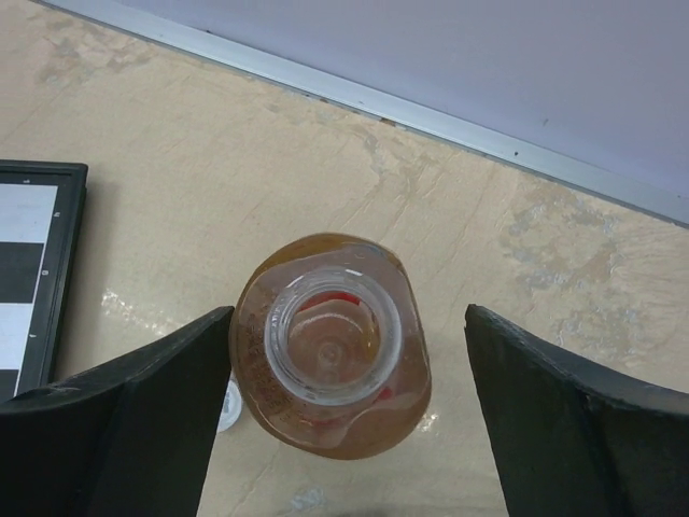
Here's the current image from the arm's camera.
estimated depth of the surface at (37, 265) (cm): 23.9
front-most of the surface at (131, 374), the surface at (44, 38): surface at (131, 374)
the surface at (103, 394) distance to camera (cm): 7.3
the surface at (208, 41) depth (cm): 31.7
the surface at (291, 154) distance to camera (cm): 29.3
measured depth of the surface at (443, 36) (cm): 26.7
